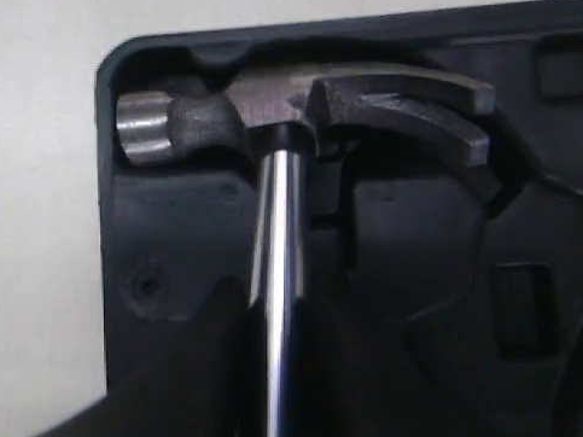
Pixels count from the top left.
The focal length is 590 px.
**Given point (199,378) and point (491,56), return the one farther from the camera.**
point (491,56)

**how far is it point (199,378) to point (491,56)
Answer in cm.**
12 cm

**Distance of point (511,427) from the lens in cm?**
16 cm

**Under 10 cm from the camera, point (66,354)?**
no

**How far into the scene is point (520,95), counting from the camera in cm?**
16 cm

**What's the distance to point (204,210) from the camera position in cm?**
15 cm

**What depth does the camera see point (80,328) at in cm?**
20 cm

